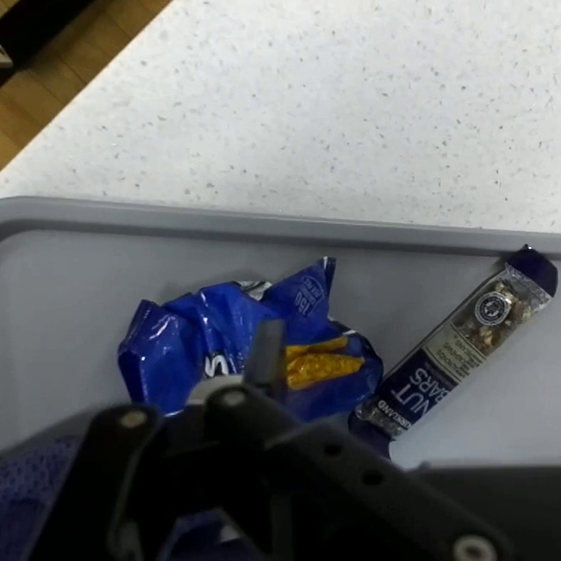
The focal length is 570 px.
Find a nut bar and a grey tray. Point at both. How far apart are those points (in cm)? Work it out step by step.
Nut bar: pixel (452, 351), depth ≈ 33.8 cm
Grey tray: pixel (47, 304), depth ≈ 31.0 cm
Offset across the image ≈ 22.7 cm
Depth offset = 33.8 − 31.0 = 2.8 cm
Distance = √(offset across the image² + depth offset²) = √(22.7² + 2.8²) = 22.9 cm
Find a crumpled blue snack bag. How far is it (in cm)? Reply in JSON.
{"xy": [180, 342], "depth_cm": 28.2}
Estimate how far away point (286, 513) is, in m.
0.099
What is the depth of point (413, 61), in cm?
29.6
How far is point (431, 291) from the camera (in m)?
0.346
